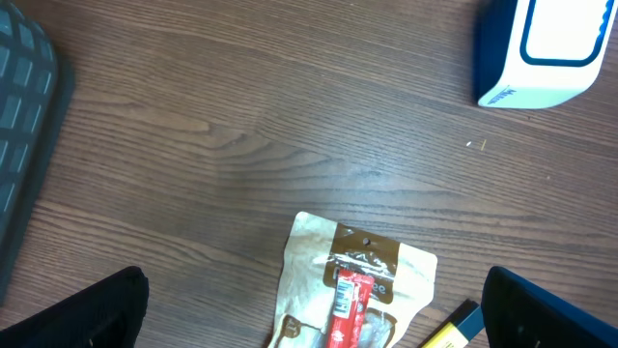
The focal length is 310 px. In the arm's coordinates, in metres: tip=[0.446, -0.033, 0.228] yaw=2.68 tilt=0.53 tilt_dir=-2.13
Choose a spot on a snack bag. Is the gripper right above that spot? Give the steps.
Snack bag: at (329, 246)
Going straight down, the gripper lands at: (297, 223)
Gap right in the picture: about 0.034 m
Gap up in the picture: about -0.023 m
Picture right, in the arm's axes = (cos(yaw), sin(yaw)) = (cos(2.68), sin(2.68)) = (-0.895, 0.445)
Picture up, in the arm's axes = (-sin(yaw), cos(yaw)) = (-0.445, -0.895)
Move = gap right * picture right + gap up * picture up = 0.034 * (-0.895, 0.445) + (-0.023) * (-0.445, -0.895) = (-0.020, 0.036) m
New position = tip + move = (0.446, -0.033) + (-0.020, 0.036) = (0.426, 0.003) m
Distance to move = sqrt((-0.020)^2 + 0.036^2) = 0.041 m
Lined up (within 0.02 m)? 0.041 >= 0.02, so no
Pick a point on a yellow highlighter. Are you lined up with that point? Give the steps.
Yellow highlighter: at (464, 325)
Going straight down, the gripper lands at: (297, 223)
Gap right in the picture: about 0.172 m
Gap up in the picture: about -0.101 m
Picture right, in the arm's axes = (cos(yaw), sin(yaw)) = (cos(2.68), sin(2.68)) = (-0.895, 0.445)
Picture up, in the arm's axes = (-sin(yaw), cos(yaw)) = (-0.445, -0.895)
Move = gap right * picture right + gap up * picture up = 0.172 * (-0.895, 0.445) + (-0.101) * (-0.445, -0.895) = (-0.109, 0.167) m
New position = tip + move = (0.446, -0.033) + (-0.109, 0.167) = (0.337, 0.134) m
Distance to move = sqrt((-0.109)^2 + 0.167^2) = 0.199 m
Lined up (within 0.02 m)? 0.199 >= 0.02, so no
